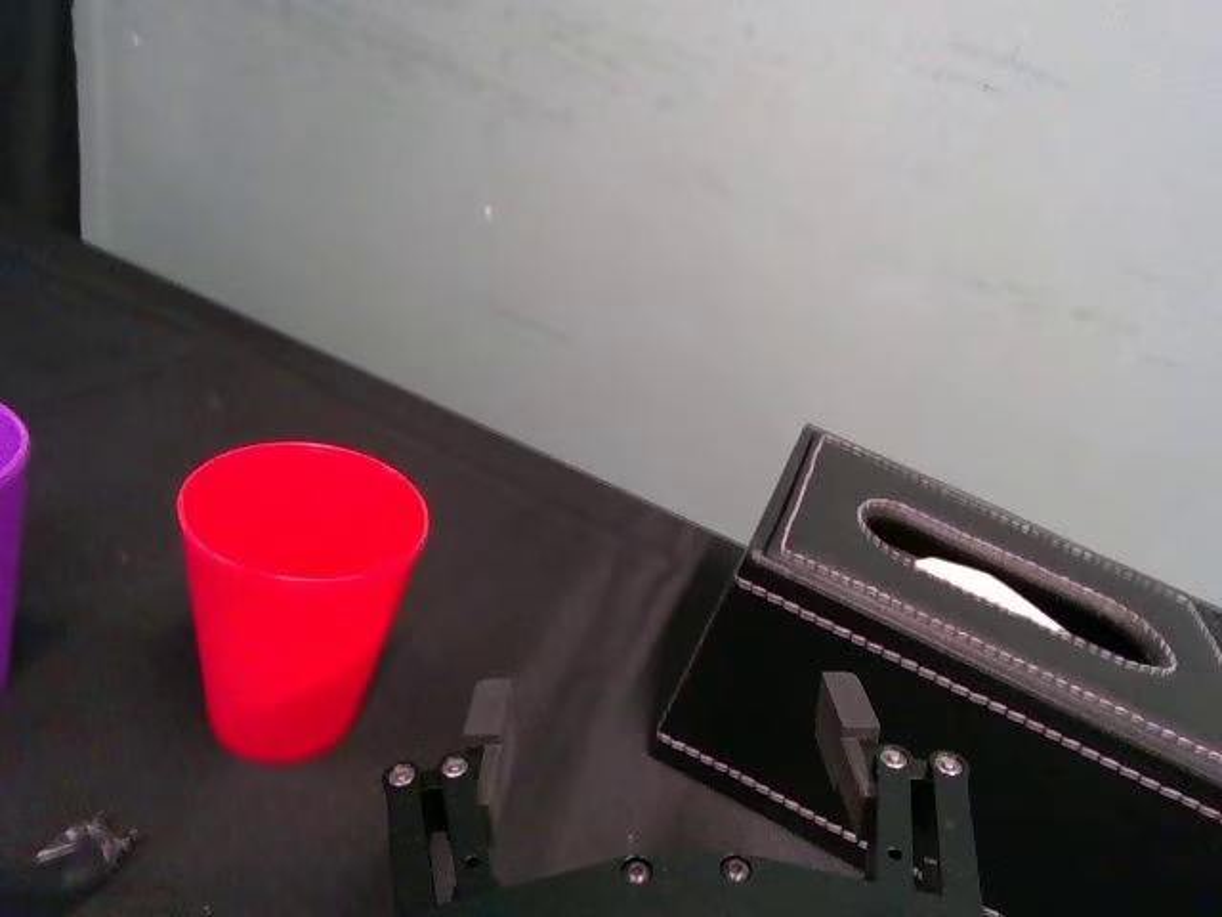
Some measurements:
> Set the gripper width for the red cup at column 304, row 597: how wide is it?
Approximately 0.056 m
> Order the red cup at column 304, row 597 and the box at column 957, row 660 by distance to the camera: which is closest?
The red cup
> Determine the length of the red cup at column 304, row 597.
Approximately 0.093 m
